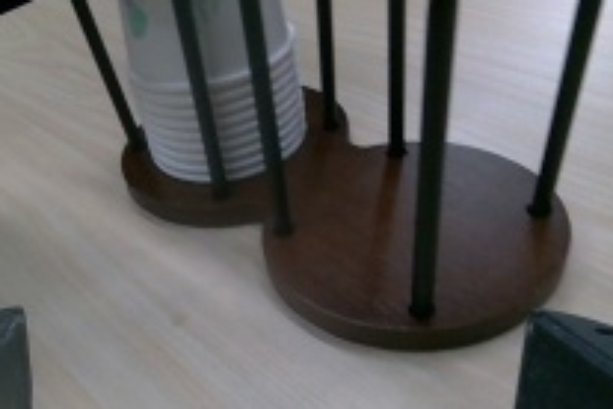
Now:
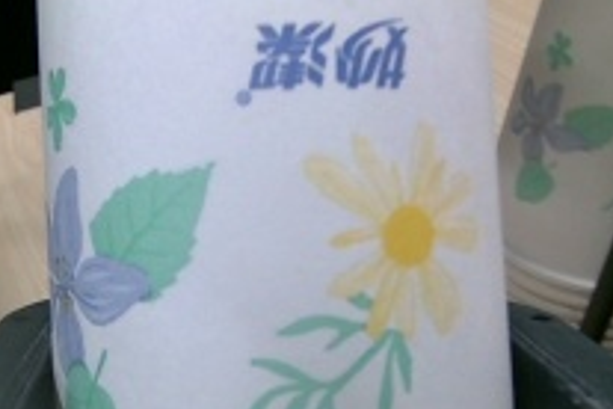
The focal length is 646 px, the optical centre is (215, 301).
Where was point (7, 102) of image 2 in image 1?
out of view
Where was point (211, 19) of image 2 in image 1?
out of view
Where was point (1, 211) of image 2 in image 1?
out of view
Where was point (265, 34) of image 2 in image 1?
out of view
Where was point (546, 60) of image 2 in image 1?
out of view
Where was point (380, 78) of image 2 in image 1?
out of view
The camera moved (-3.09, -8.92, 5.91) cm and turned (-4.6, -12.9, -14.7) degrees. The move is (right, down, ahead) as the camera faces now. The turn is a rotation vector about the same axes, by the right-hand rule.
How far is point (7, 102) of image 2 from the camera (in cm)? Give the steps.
In image 1: out of view, so can't triangulate
Estimated depth ≈ 44.6 cm
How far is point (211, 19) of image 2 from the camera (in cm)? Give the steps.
In image 1: out of view, so can't triangulate
Estimated depth ≈ 5.3 cm
